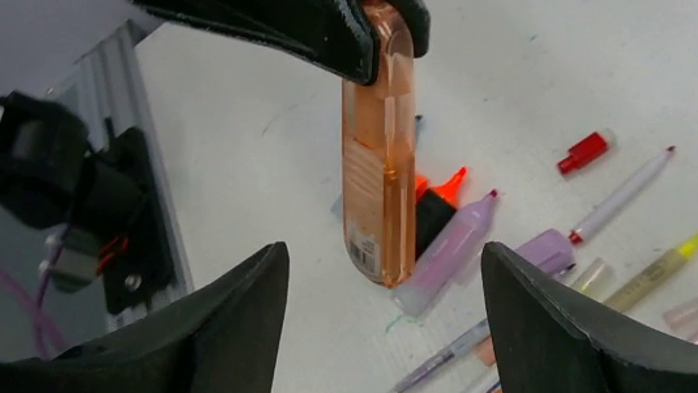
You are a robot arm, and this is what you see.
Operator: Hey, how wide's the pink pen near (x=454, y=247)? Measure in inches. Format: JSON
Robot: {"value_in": 1.0}
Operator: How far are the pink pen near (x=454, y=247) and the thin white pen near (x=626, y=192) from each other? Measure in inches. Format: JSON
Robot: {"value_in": 4.5}
